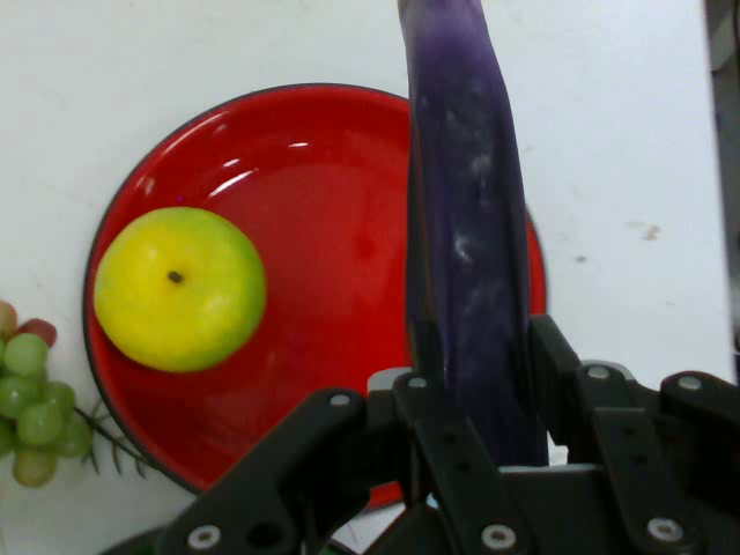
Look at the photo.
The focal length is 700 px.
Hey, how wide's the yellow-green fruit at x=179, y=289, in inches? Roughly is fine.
around 3 inches
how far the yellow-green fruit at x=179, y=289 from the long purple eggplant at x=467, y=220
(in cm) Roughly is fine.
around 18 centimeters
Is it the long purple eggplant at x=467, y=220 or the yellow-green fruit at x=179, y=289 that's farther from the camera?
the yellow-green fruit
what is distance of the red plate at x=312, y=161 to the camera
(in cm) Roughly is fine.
around 42 centimeters
